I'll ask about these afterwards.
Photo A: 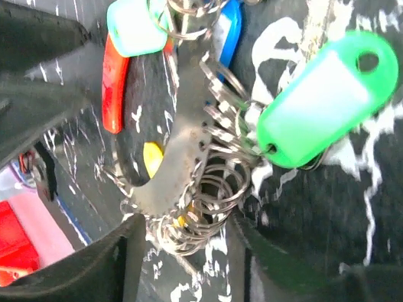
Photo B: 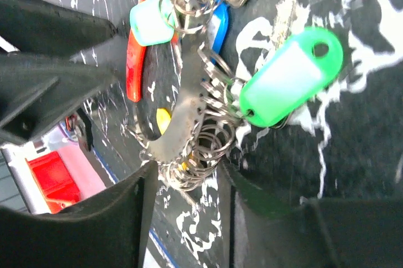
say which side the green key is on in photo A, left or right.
right
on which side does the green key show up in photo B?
right
